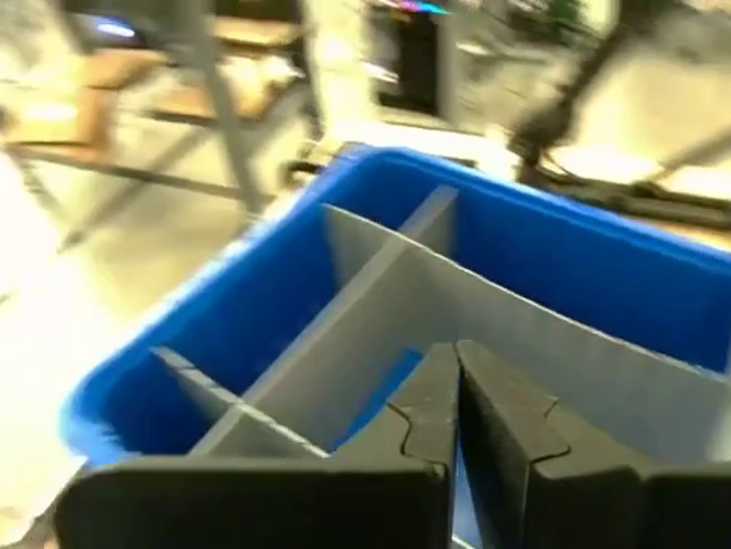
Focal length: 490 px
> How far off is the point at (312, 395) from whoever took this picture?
about 0.45 metres
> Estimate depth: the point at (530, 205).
about 0.50 metres
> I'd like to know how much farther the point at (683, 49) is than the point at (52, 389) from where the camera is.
about 1.30 metres
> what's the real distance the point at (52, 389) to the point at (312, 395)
about 1.53 metres
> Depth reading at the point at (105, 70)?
about 2.13 metres
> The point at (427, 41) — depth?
about 2.33 metres
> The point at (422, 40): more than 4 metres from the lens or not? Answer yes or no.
no
